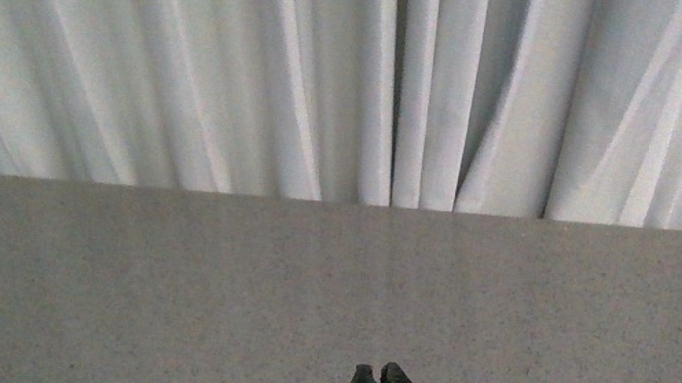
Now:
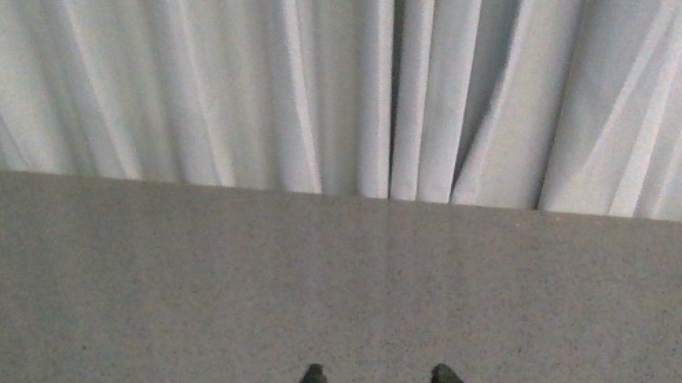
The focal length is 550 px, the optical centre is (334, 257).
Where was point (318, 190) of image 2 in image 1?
[317, 197]
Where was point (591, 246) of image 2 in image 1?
[600, 258]
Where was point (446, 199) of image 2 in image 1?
[449, 207]
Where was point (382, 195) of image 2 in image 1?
[384, 203]
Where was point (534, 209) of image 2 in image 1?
[540, 218]
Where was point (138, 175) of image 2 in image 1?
[132, 180]
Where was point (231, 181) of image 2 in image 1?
[228, 187]
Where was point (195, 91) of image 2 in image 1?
[191, 95]
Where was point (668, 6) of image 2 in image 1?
out of view
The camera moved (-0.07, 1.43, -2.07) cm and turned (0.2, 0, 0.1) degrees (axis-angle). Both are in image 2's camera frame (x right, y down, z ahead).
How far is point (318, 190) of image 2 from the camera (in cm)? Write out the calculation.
Same point in image 1: (317, 197)
Lens distortion: small
Corrected for the turn = (317, 197) rotated by (-0.2, 0, -0.1) degrees = (317, 199)
Parallax in y = 199 − 190 = 9 px, too small to triangulate
Depth by eye ≈ 70.6 cm
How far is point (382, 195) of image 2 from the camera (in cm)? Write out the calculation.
Same point in image 1: (384, 203)
Lens distortion: small
Corrected for the turn = (384, 203) rotated by (-0.2, 0, -0.1) degrees = (384, 205)
Parallax in y = 205 − 195 = 10 px
Pixels from centre = 205 − 257 = -52 px
Depth = (focal length × move down − pixels from centre × move ahead) ÷ parallax = (550 × 1.43 − (-52) × (-2.07)) ÷ 10 = (786.5 − 107.64) ÷ 10 = 678.86 ÷ 10 = 67.9 cm
